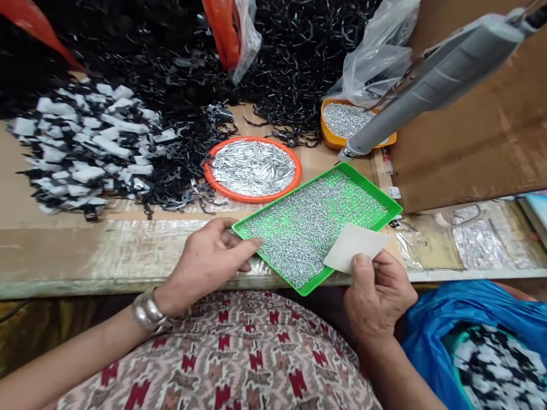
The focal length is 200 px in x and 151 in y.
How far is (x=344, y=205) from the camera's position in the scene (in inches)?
13.59

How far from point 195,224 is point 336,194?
23.8 cm

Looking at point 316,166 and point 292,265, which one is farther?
point 316,166

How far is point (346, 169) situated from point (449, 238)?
0.899 ft

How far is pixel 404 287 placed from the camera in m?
0.22

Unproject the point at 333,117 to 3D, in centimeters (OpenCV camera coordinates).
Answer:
(11.1, -21.7, 36.2)

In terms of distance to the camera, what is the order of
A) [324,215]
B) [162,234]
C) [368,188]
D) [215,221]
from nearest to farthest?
[215,221] < [162,234] < [324,215] < [368,188]

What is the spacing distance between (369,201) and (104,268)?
0.41m

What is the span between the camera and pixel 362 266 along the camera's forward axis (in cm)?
23.6

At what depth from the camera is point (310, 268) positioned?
29.4 cm

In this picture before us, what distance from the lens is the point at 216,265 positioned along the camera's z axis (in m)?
0.21

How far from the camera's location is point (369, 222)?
346 millimetres

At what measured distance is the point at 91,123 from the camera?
27.4 cm

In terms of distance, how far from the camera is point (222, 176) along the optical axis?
0.32m

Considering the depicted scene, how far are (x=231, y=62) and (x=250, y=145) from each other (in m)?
0.20

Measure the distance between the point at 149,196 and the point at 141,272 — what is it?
136mm

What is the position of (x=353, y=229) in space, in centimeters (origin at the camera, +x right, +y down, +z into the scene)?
(9.9, 4.0, 25.0)

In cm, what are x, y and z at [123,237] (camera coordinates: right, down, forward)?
(-20.3, 5.8, 28.3)

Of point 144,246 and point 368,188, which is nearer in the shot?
point 144,246

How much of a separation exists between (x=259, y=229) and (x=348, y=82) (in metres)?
0.34

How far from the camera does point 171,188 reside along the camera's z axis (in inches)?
11.68

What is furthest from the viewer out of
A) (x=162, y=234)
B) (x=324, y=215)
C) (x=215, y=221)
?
(x=324, y=215)
